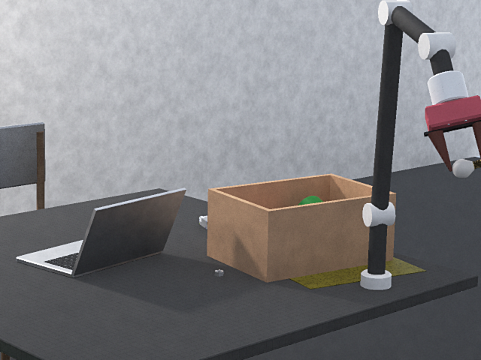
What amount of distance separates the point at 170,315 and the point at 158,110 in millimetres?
3772

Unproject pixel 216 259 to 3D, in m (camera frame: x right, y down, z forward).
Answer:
(-0.058, 0.196, 3.092)

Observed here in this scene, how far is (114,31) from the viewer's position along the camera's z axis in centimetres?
611.8

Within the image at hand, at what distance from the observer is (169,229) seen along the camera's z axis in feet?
10.198

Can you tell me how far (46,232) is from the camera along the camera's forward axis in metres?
3.317

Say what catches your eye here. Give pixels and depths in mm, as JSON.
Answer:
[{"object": "laptop", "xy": [114, 237], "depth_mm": 2951}]

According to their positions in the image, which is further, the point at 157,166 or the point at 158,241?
the point at 157,166

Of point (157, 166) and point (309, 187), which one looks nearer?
point (309, 187)

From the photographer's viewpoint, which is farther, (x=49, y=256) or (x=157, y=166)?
(x=157, y=166)

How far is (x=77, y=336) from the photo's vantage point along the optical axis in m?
2.537

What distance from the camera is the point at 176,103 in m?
6.460

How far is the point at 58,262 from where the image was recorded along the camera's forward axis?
9.849ft

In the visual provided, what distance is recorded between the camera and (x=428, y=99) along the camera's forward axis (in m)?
7.810

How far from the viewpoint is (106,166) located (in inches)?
245.14

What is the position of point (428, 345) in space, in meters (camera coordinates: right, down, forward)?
(0.696, 0.613, 4.673)

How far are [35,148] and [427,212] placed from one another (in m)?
2.985

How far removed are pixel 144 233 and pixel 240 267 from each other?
0.803ft

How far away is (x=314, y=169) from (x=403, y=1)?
4.521m
